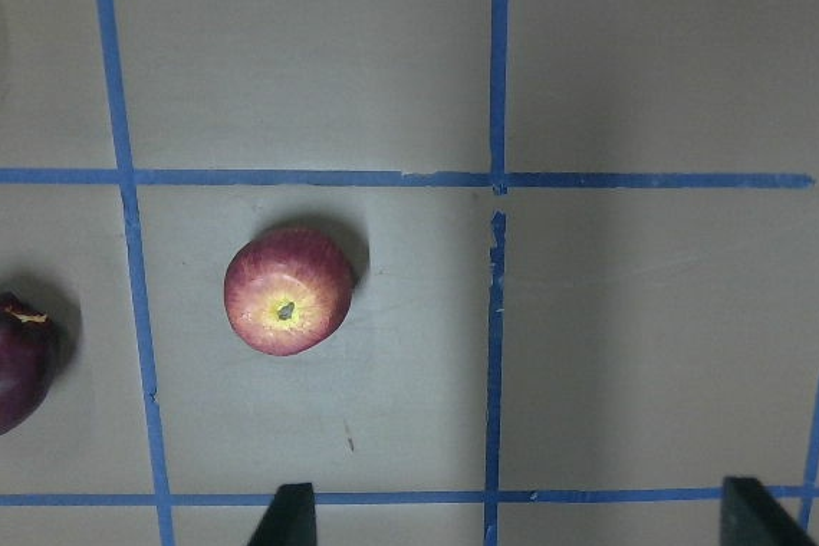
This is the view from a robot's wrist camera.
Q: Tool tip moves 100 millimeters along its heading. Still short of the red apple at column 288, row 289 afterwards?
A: Yes
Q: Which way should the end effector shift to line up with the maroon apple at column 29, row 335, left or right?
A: Left
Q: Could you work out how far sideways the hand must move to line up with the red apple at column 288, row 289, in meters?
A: 0.114 meters left
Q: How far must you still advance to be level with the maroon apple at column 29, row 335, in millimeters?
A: Roughly 248 millimeters
